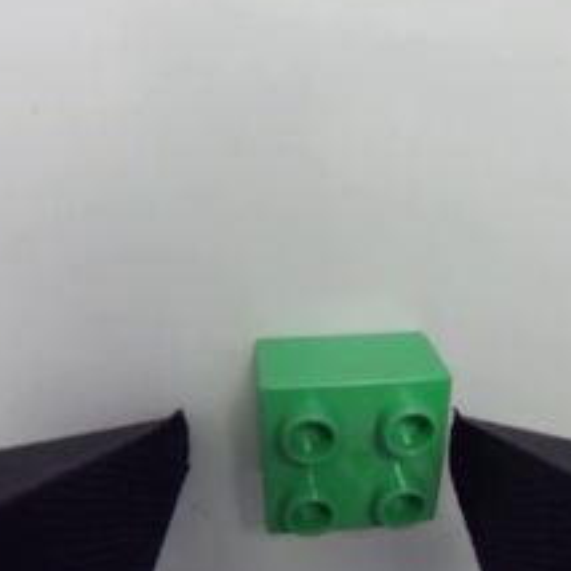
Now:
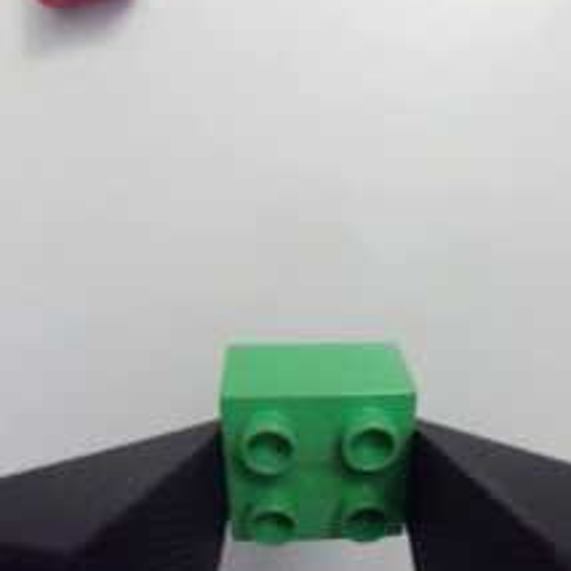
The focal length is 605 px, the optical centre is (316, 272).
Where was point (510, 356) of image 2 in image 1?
out of view
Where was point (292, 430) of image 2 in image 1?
moved
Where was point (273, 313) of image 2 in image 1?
out of view
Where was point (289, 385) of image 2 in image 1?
moved
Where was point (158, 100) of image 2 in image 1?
out of view
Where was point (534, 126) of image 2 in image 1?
out of view
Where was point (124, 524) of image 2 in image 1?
on the gripper
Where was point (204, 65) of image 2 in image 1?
out of view
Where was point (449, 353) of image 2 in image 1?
out of view
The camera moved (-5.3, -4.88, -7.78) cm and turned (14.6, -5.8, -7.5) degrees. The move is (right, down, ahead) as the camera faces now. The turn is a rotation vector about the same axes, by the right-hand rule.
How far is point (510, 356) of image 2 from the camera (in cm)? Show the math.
Match in image 1: out of view, so can't triangulate
Estimated depth: about 18.0 cm
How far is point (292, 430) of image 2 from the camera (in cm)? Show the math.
Match in image 1: it moved, so can't triangulate
Estimated depth: about 9.2 cm
